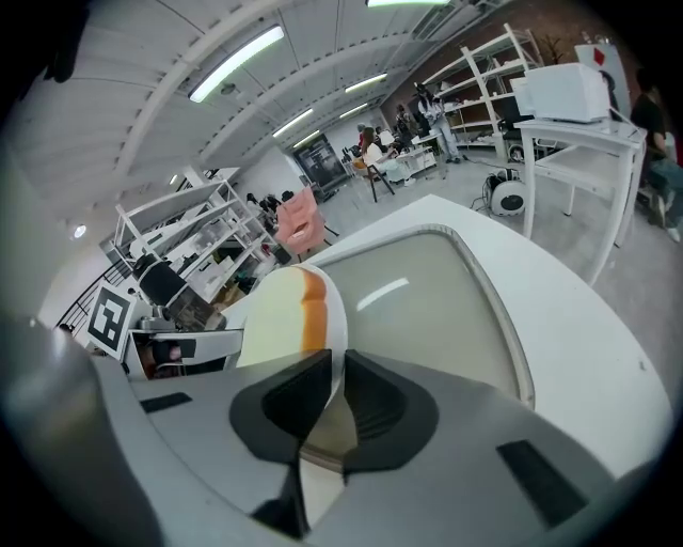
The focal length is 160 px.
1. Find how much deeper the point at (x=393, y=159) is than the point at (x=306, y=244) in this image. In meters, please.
0.34 meters
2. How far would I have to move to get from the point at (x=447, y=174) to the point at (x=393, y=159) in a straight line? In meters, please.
1.05 meters
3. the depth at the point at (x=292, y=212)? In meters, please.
2.38 meters
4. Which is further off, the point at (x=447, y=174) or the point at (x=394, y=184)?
the point at (x=394, y=184)
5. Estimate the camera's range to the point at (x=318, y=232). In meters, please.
2.10 meters
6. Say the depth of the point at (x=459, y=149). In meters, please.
2.93 meters
